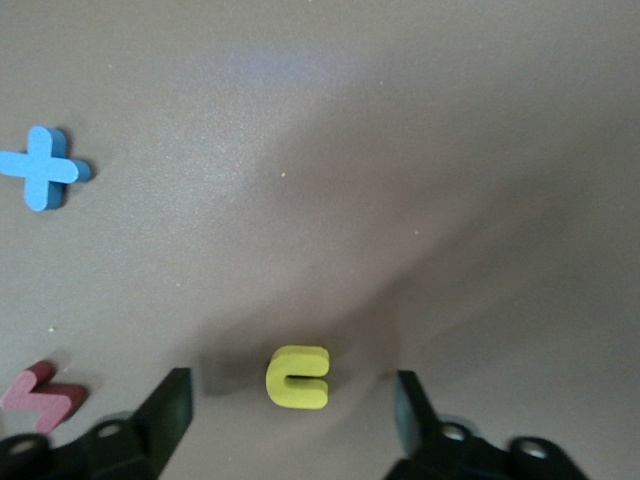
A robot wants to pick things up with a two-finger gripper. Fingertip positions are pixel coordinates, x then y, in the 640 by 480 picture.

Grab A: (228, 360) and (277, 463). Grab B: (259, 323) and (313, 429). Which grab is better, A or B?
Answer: B

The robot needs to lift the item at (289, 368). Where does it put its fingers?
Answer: [[243, 368], [355, 372]]

